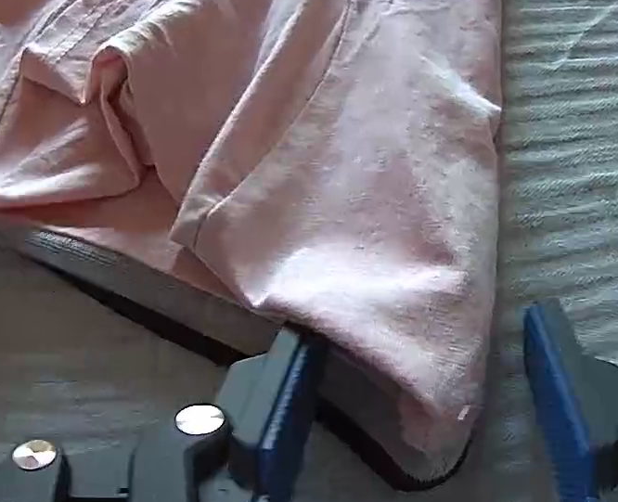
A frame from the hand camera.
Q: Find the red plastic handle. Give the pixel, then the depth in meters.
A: No red plastic handle in this image.
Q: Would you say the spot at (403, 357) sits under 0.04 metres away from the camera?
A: No.
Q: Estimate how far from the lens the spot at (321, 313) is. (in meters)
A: 0.104
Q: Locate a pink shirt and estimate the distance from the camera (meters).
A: (278, 18), 0.156 metres
